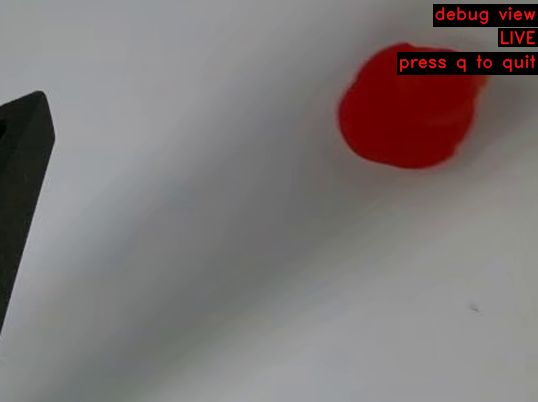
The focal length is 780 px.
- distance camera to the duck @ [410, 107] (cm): 29.8
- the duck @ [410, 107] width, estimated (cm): 5.0
